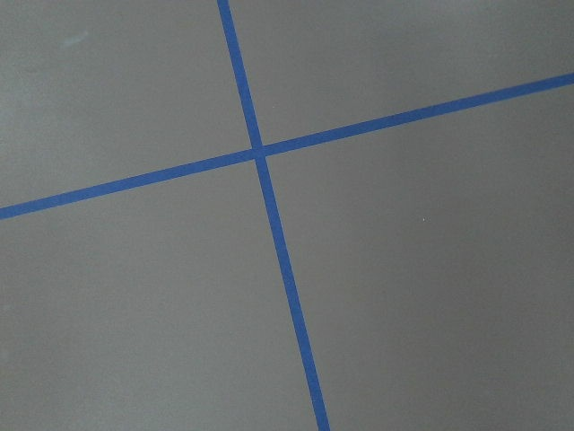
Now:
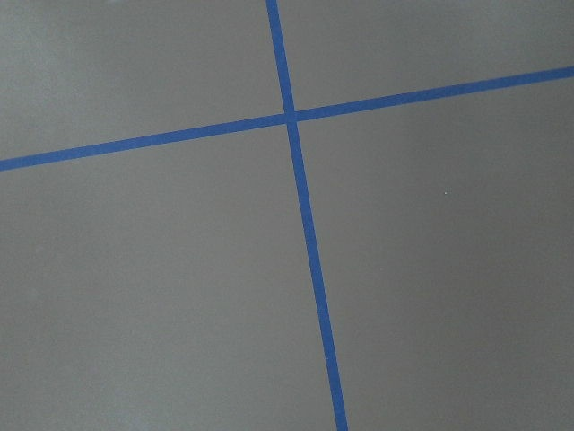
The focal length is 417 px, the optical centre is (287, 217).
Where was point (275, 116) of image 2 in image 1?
[243, 152]
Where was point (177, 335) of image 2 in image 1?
[156, 388]
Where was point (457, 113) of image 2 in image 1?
[430, 136]
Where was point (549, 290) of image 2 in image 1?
[539, 312]
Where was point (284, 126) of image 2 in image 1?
[253, 161]
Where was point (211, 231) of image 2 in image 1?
[184, 276]
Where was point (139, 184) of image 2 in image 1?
[106, 233]
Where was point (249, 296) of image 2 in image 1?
[229, 342]
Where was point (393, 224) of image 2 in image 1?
[373, 256]
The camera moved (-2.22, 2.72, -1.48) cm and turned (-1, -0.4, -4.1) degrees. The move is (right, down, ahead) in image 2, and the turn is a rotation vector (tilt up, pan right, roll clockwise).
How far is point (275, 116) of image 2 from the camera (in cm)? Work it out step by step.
Same point in image 1: (243, 152)
Lens distortion: small
Corrected for the turn = (243, 152) rotated by (1, 0.4, 4.1) degrees = (251, 142)
Disparity in y = 142 - 116 = 26 px
Pixels from centre = 142 - 217 = -75 px
Depth = (focal length * move down - pixels from centre * move ahead) / disparity = (417 * 2.72 - (-75) * (-1.48)) / 26 = (1134.24 - 111) / 26 = 1023.24 / 26 = 39.4 cm
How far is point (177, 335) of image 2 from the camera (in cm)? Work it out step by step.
Same point in image 1: (156, 388)
Lens distortion: small
Corrected for the turn = (156, 388) rotated by (1, 0.4, 4.1) degrees = (149, 370)
Disparity in y = 370 - 335 = 35 px
Pixels from centre = 370 - 217 = 153 px
Depth = (focal length * move down - pixels from centre * move ahead) / disparity = (417 * 2.72 - 153 * (-1.48)) / 35 = (1134.24 - (-226.44)) / 35 = 1360.68 / 35 = 38.9 cm
